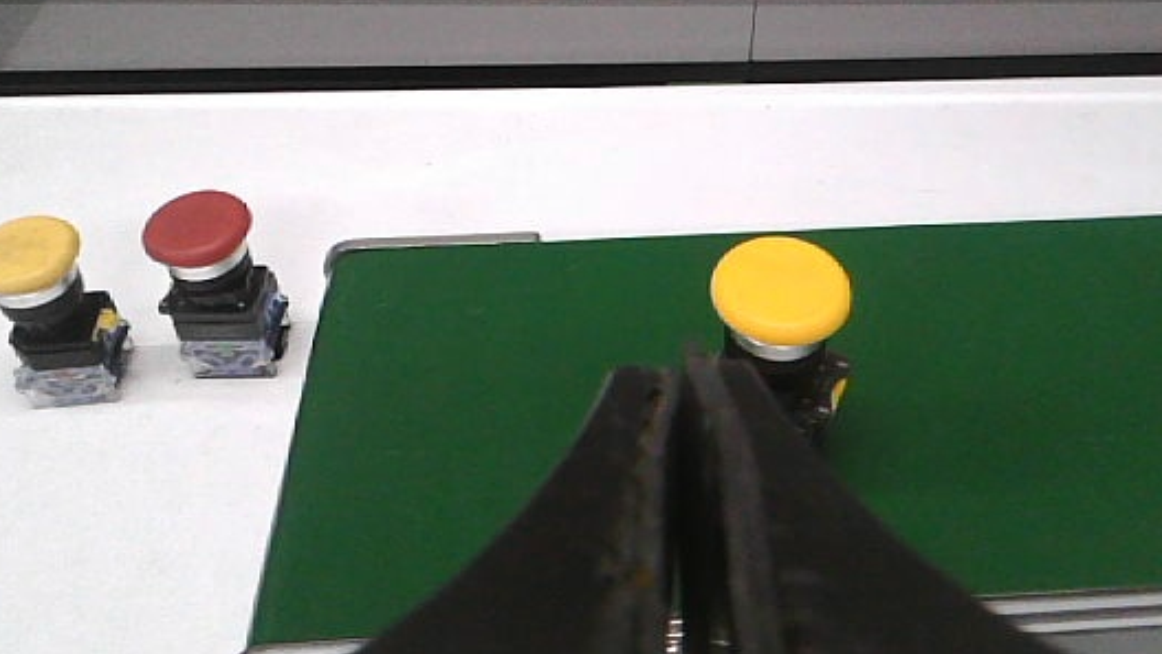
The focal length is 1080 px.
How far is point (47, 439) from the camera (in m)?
0.42
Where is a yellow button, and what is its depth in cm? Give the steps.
Pixel: (782, 291)
Opposite edges: (711, 290), (850, 290)
Span in the image = 850 - 711 = 139 px
True span ≈ 3.8 cm
Depth = focal length * true span / span in the image = 1080 * 3.8 / 139 = 29.5 cm
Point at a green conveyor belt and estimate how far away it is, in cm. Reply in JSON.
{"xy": [1127, 401], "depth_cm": 35.8}
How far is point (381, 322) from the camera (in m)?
0.38
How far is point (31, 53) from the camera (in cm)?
57.6
